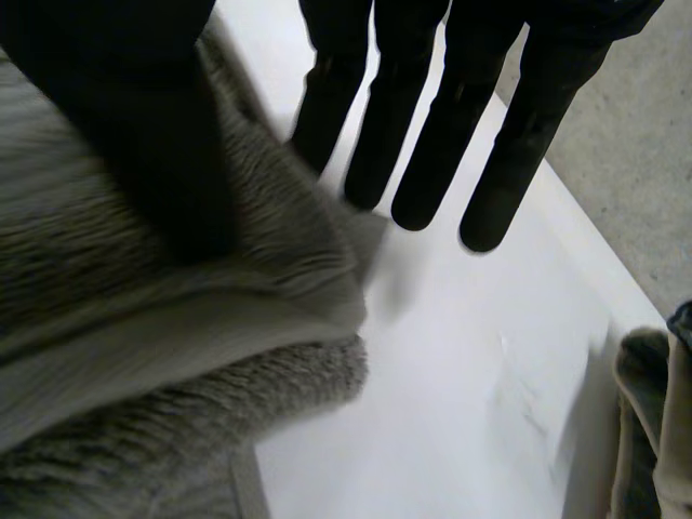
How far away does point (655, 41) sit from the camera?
426mm

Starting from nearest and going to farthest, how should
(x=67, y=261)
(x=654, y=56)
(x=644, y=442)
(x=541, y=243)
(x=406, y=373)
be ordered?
(x=67, y=261), (x=406, y=373), (x=644, y=442), (x=541, y=243), (x=654, y=56)

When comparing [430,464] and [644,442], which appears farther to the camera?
[644,442]

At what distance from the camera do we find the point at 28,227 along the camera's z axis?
0.100 m

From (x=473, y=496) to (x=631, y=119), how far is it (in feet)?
1.529

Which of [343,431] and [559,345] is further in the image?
[559,345]

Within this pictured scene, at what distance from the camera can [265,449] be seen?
0.370ft

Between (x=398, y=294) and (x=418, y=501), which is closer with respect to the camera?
(x=418, y=501)

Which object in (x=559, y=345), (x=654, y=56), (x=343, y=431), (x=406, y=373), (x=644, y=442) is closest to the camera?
(x=343, y=431)

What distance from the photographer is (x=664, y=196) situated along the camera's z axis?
0.460 m

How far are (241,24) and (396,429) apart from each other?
0.197 meters

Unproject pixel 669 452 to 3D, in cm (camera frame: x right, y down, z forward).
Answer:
(12.5, 7.5, 16.2)

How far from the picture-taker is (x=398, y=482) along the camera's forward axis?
0.443 ft

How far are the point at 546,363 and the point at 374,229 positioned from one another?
5.08 inches

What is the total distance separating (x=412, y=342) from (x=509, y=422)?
0.203ft

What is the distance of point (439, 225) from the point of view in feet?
0.776

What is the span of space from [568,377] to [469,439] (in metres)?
0.113

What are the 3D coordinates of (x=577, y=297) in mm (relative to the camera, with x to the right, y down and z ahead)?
(182, 32, 327)

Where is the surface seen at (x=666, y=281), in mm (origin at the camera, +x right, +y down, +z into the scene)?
(372, 29, 483)

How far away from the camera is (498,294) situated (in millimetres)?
242

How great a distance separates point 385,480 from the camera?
133mm

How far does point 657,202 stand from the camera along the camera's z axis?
465 millimetres

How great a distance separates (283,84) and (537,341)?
19.6 centimetres
